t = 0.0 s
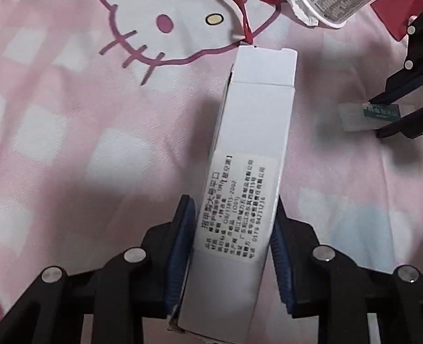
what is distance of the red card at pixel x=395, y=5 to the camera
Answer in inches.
Its depth is about 8.6 in.
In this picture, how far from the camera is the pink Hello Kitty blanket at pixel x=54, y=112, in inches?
Approximately 7.0 in.
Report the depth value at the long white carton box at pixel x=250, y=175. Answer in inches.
Somewhere near 4.2 in.
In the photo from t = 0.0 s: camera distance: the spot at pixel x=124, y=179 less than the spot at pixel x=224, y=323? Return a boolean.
False
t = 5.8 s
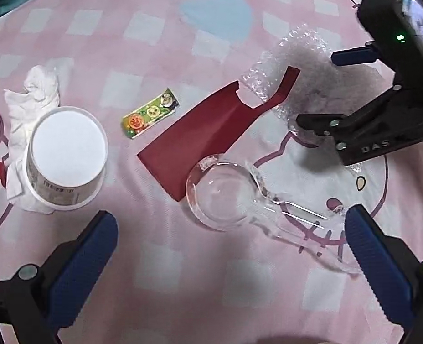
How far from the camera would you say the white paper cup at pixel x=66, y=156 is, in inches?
About 6.2 in.
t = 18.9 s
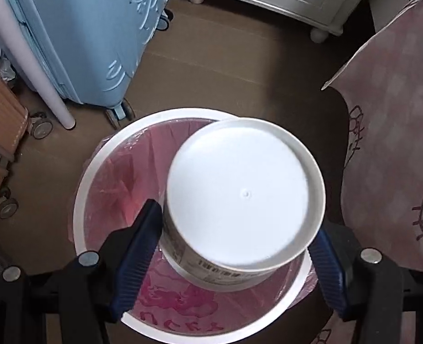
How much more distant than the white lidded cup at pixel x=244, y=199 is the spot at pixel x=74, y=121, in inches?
It's 19.0 in farther away.
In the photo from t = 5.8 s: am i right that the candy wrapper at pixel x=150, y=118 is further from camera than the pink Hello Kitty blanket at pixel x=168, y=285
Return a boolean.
True
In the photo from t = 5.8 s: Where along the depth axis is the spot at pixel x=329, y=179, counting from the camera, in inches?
Roughly 9.3 in.
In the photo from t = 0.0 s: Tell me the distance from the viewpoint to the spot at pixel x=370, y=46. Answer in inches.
8.2 in.
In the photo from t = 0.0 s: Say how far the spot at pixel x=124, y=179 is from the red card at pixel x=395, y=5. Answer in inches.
About 12.6 in.
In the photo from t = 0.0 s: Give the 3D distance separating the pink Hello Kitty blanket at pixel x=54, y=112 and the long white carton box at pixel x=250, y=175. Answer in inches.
The distance is about 6.1 in.
